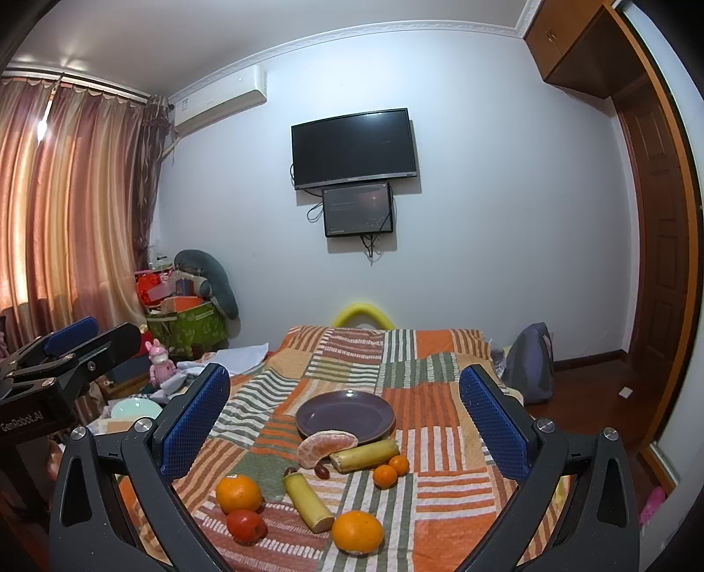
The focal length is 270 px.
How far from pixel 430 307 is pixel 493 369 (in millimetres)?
917

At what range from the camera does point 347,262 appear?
63.69 inches

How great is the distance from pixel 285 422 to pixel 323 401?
10.2 cm

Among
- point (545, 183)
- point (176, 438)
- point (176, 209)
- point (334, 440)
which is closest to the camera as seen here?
point (176, 438)

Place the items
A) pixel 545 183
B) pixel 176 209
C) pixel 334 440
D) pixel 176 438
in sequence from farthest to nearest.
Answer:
pixel 176 209 > pixel 545 183 > pixel 334 440 > pixel 176 438

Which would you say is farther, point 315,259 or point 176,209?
point 176,209

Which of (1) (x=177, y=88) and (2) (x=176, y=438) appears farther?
(1) (x=177, y=88)

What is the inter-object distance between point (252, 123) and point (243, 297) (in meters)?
1.257

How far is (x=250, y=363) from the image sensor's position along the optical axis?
1.006 metres

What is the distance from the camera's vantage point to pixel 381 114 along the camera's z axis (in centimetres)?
133.3

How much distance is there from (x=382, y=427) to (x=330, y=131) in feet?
5.075

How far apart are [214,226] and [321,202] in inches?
32.95

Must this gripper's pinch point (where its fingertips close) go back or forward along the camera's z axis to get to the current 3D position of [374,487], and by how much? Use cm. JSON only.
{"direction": "forward", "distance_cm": 20.1}

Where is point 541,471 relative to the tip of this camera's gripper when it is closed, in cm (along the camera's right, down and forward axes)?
(5.0, 1.0, -8.5)

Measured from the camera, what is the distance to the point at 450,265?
58.20 inches

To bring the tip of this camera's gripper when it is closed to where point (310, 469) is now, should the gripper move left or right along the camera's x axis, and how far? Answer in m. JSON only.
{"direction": "left", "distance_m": 0.056}

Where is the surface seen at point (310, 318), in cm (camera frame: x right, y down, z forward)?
(-21.5, 17.2, 173.7)

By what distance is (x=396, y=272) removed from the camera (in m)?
1.562

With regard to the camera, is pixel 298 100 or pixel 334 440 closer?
pixel 334 440

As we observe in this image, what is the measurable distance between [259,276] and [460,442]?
1617 mm

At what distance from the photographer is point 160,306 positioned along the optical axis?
1478 mm

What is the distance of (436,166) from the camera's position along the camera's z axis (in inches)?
54.75

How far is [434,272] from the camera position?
150.7 centimetres

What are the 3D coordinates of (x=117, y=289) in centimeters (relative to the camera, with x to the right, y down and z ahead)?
(-154.5, -1.5, 137.9)

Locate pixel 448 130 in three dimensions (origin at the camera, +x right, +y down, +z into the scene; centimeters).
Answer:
(62.2, -95.9, 132.5)

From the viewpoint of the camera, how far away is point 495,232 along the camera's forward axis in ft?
4.517

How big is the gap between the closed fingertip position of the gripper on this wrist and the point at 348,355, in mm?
688
